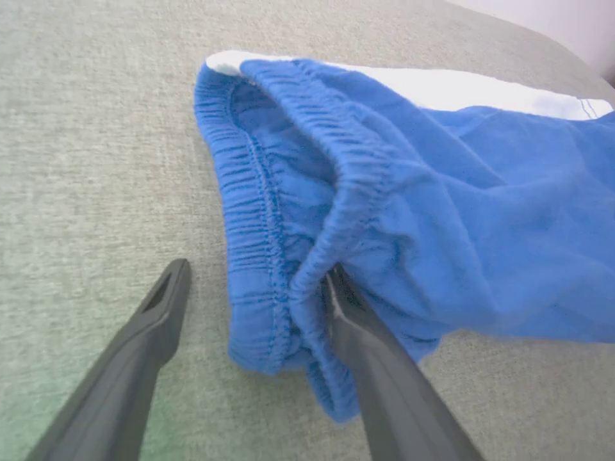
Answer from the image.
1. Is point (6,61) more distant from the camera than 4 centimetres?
Yes.
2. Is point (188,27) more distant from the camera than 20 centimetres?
No.
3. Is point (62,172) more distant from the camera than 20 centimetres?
No.
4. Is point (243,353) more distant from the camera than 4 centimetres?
Yes.
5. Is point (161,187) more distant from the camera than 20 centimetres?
No.
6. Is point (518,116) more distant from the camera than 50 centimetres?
No.
